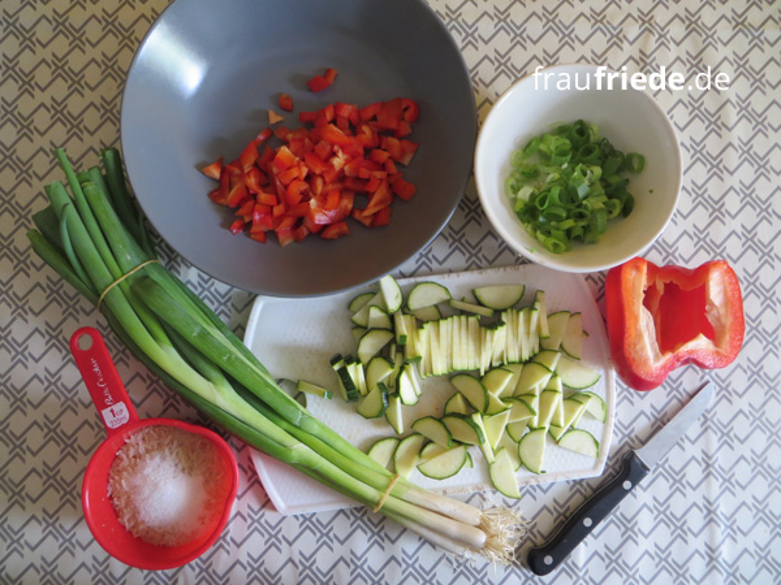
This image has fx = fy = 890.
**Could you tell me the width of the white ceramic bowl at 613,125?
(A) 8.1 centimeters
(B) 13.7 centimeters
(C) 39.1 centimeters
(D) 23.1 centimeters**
B

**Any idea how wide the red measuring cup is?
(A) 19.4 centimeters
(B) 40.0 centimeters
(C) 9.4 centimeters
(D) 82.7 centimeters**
C

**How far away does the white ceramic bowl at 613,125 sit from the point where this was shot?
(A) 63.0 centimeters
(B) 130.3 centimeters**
A

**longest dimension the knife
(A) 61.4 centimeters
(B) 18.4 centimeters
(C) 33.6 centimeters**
B

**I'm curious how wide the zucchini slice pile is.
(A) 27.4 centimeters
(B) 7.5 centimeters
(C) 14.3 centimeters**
C

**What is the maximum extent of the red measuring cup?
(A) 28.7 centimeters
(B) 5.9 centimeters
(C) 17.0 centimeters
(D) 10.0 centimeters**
C

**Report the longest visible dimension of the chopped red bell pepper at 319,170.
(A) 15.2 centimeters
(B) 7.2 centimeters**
A

